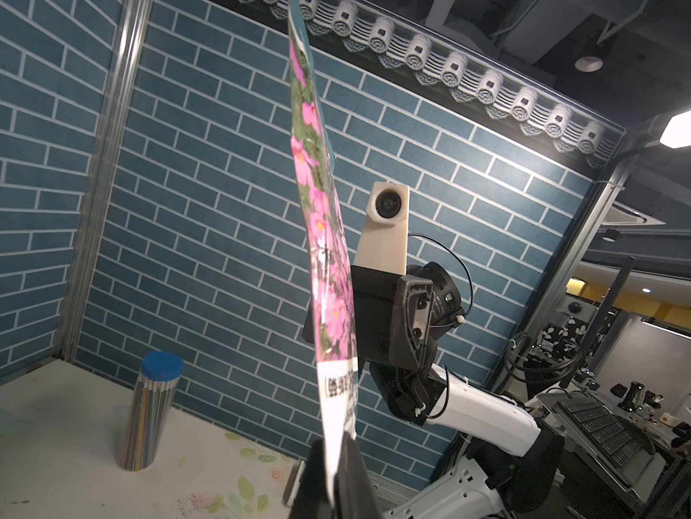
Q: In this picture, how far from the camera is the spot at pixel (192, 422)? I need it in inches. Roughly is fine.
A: Maybe 26 in.
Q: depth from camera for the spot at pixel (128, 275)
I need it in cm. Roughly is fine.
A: About 68 cm.
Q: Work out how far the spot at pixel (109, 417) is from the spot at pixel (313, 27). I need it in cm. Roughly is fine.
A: 85 cm
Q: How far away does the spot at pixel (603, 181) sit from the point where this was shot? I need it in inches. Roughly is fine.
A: I'd say 25 in.
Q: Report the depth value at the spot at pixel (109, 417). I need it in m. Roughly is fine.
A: 0.57 m, roughly.
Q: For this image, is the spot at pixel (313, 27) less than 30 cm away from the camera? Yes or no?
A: no
